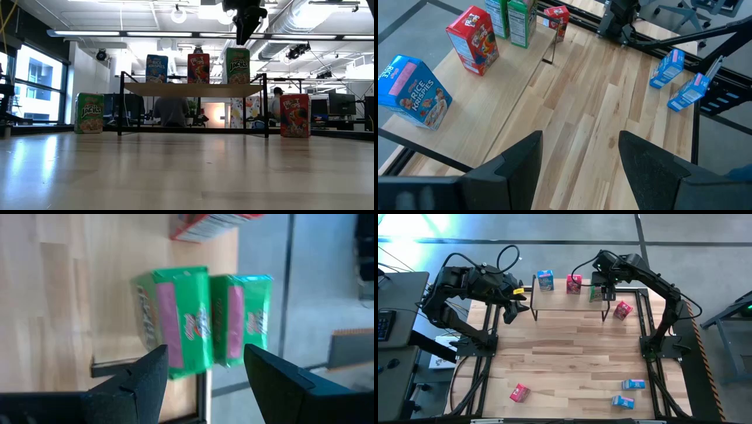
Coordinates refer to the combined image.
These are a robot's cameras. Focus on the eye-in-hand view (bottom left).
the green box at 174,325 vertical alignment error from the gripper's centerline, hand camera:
Up: 1.1 cm.
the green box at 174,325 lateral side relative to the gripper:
Left.
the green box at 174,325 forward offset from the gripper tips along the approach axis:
1.3 cm.
